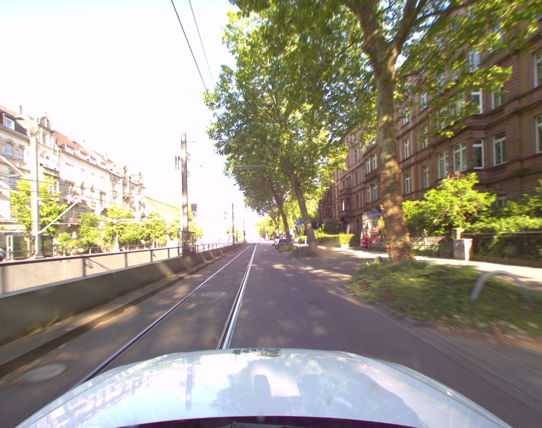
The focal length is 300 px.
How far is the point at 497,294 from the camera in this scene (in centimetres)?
507

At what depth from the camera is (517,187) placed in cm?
1932

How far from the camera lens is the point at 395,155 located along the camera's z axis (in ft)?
30.3

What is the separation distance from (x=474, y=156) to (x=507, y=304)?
801 inches

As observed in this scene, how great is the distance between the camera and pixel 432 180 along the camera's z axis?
2854cm

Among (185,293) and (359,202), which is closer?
(185,293)

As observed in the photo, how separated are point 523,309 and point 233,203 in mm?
41927

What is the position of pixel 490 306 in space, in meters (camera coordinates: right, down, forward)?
(3.50, 1.47, 4.90)

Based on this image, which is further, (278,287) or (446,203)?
(446,203)

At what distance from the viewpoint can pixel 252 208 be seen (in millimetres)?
64963

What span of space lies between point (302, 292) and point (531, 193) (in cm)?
1404

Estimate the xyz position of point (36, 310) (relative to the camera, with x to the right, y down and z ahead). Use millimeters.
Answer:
(-3783, 1531, 4436)

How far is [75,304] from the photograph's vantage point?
538 cm

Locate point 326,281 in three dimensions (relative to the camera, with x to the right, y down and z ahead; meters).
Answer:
(1.89, 2.36, 10.45)

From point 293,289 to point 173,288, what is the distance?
3.81 m

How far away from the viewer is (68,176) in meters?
46.7

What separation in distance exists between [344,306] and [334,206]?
57780mm

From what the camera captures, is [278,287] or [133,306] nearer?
[133,306]

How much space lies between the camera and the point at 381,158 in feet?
30.5

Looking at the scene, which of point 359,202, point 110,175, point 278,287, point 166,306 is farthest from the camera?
point 110,175

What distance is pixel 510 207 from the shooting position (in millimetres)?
14495

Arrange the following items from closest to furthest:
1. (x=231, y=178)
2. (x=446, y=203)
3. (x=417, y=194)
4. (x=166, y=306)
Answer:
(x=166, y=306)
(x=446, y=203)
(x=417, y=194)
(x=231, y=178)

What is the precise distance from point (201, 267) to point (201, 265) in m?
0.62
